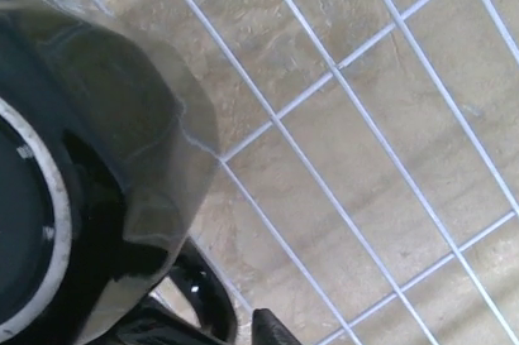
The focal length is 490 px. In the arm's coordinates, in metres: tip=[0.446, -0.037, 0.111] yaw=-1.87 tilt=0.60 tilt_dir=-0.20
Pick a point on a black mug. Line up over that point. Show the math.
Black mug: pixel (13, 163)
Spot straight below the gripper: (190, 319)
Offset right in the picture ≈ -0.025 m
Offset up in the picture ≈ 0.051 m
Picture right, in the arm's axes = (cos(yaw), sin(yaw)) = (cos(-1.87), sin(-1.87)) = (-0.295, -0.956)
Picture up, in the arm's axes = (-sin(yaw), cos(yaw)) = (0.956, -0.295)
Move = offset right * picture right + offset up * picture up = -0.025 * (-0.295, -0.956) + 0.051 * (0.956, -0.295) = (0.056, 0.009) m
Target = tip + move = (0.446, -0.037) + (0.056, 0.009) = (0.502, -0.028) m
Length of the move = sqrt(0.056^2 + 0.009^2) = 0.057 m
Lined up already (within 0.02 m)? 0.057 >= 0.02, so no
